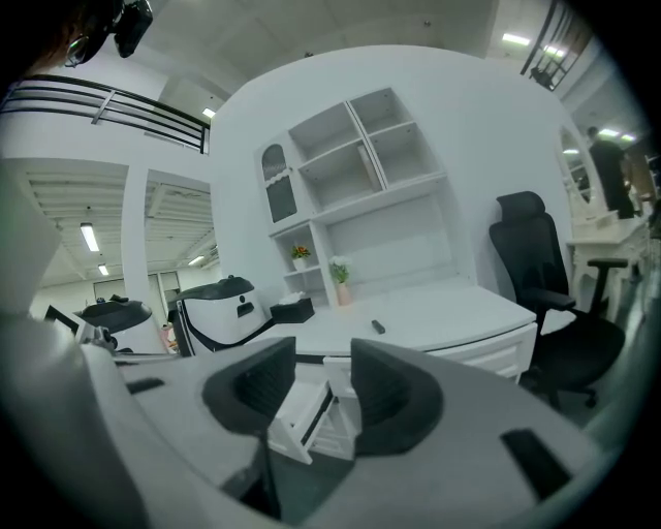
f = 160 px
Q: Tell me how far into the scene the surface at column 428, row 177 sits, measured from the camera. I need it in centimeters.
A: Maybe 57.0 cm.
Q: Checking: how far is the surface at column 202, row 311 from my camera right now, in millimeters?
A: Roughly 771 mm from the viewpoint.
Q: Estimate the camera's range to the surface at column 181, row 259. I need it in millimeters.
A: The surface at column 181, row 259 sits about 3614 mm away.
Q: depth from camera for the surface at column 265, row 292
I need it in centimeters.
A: The depth is 130.5 cm.
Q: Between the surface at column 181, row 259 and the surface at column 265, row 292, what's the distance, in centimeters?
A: Roughly 437.6 cm.
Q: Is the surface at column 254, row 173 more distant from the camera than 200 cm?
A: No
